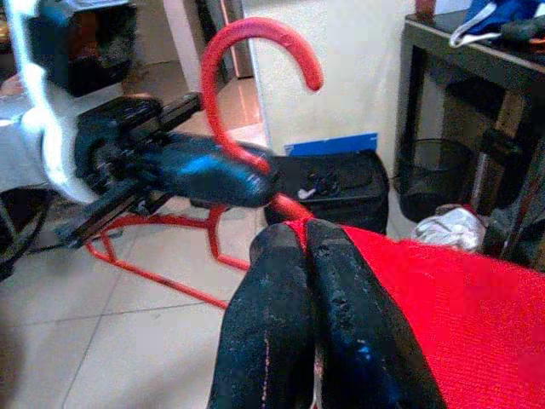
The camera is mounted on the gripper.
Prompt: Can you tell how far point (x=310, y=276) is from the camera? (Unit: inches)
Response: ~2.9 inches

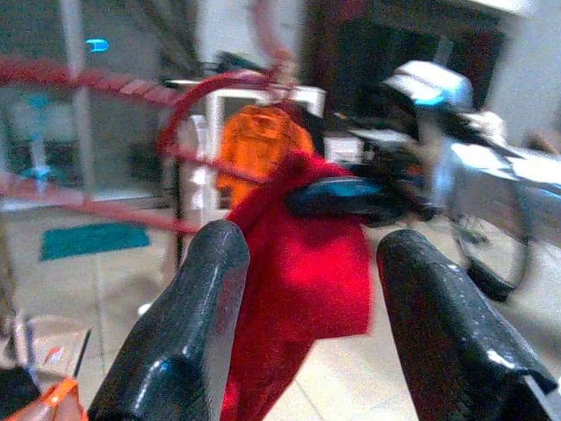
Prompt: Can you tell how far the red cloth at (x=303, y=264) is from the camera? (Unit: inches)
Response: ~9.5 inches

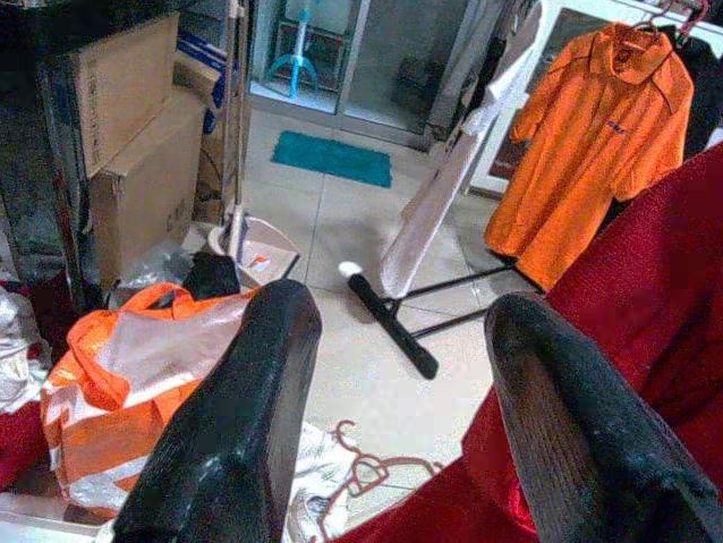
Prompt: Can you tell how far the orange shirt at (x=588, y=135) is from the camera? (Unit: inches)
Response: ~46.7 inches

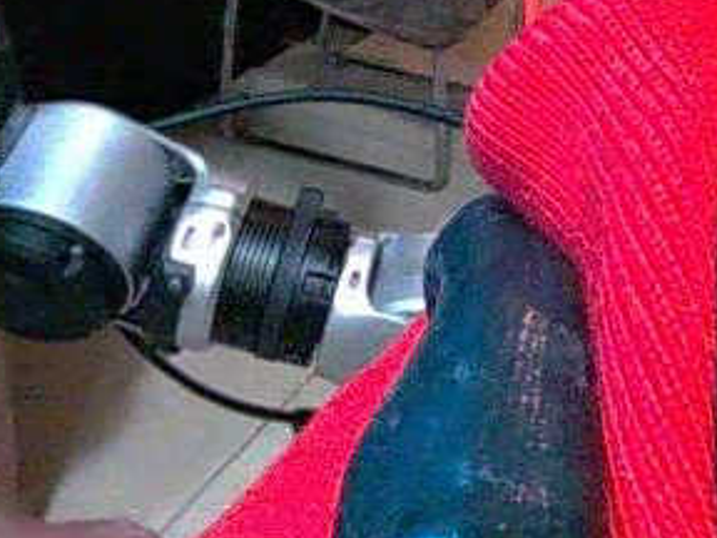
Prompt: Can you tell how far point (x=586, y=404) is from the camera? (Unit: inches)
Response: ~2.4 inches

